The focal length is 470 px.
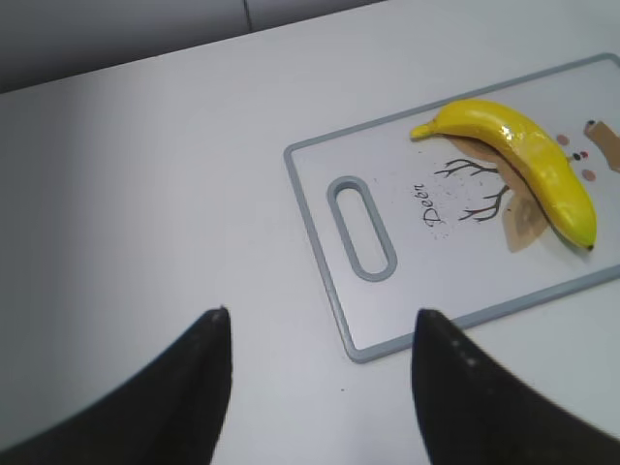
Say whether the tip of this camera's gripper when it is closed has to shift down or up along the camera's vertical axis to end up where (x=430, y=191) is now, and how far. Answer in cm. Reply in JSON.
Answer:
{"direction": "up", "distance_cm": 5.8}

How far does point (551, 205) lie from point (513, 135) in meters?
0.074

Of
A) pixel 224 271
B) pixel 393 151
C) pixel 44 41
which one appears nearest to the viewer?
pixel 224 271

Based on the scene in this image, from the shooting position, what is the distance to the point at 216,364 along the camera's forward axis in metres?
0.103

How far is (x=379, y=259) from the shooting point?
0.417 m

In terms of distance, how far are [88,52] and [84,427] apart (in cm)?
62.9

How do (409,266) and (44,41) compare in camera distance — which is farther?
(44,41)

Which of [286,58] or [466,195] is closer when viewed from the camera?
[466,195]

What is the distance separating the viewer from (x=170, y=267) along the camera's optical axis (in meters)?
0.435

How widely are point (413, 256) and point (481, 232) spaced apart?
0.064 metres

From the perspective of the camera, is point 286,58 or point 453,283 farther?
point 286,58

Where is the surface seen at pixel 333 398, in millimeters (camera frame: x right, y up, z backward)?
(16, -138, -367)

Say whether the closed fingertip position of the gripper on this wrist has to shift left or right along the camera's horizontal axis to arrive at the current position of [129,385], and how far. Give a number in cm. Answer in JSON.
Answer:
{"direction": "left", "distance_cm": 3.3}

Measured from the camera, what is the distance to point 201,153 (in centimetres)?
49.9

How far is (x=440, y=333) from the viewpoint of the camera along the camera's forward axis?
10.3 cm

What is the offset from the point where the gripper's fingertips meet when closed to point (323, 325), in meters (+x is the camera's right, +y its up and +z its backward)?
(0.006, -0.057, -0.276)

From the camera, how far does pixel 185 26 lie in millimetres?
595

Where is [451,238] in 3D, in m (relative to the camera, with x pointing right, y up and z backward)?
(0.122, -0.018, -0.418)

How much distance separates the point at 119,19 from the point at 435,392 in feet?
1.970

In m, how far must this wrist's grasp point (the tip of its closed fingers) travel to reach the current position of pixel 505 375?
0.046

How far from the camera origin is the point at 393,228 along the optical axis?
429 mm

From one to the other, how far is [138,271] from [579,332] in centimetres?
37.5

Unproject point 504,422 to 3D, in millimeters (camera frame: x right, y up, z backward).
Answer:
(29, -31, -72)

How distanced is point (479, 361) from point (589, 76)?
0.510 m

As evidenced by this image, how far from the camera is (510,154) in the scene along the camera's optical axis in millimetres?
436

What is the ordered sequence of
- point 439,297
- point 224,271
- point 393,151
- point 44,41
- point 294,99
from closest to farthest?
point 439,297 → point 224,271 → point 393,151 → point 294,99 → point 44,41

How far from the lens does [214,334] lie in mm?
101
